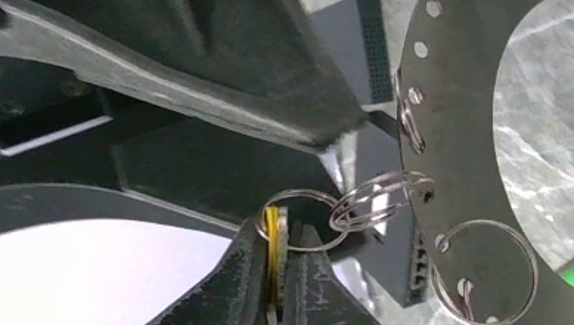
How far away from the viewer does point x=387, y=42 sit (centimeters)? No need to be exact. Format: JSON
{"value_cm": 58}
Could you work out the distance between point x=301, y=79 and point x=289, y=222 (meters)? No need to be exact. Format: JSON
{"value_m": 0.03}
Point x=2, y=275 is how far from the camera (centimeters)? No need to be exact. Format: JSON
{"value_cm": 65}
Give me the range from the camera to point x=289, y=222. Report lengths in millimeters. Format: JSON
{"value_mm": 136}
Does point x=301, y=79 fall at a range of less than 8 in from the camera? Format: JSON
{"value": true}
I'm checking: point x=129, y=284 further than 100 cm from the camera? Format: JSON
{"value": false}
